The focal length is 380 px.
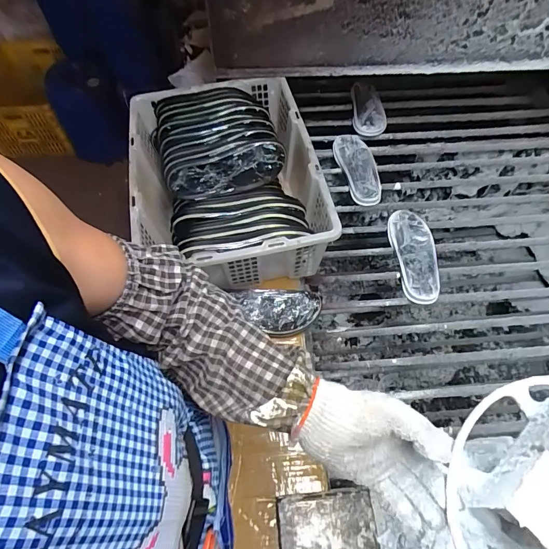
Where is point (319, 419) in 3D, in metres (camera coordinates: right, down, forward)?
(0.043, 0.137, 0.364)

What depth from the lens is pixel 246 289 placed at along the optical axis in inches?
30.16

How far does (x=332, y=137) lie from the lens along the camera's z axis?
44.30 inches

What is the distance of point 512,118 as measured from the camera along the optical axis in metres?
1.168

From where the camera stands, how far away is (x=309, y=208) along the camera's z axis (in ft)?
2.412

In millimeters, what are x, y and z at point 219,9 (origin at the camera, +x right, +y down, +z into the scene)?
(-113, -548, 790)

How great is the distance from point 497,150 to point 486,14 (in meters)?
0.406

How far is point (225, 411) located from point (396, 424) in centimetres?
17.1

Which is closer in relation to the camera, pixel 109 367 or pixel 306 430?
pixel 109 367

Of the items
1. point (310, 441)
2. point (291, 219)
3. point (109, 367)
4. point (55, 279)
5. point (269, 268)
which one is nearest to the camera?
point (55, 279)

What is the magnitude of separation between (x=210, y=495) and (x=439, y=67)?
1.021m

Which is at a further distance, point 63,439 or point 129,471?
point 129,471

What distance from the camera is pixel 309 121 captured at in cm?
117.1

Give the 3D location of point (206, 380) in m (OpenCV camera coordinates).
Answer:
(-0.074, 0.115, 0.416)

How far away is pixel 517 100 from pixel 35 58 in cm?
246.3

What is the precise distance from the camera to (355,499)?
0.562m

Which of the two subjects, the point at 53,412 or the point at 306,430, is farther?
the point at 306,430

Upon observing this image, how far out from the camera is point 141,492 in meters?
0.291

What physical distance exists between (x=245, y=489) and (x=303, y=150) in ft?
2.062

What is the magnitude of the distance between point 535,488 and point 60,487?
1.126 feet

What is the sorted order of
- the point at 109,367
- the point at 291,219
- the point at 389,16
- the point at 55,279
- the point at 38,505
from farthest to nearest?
1. the point at 389,16
2. the point at 291,219
3. the point at 109,367
4. the point at 55,279
5. the point at 38,505

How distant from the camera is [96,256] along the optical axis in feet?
1.055

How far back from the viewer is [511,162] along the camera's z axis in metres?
1.136
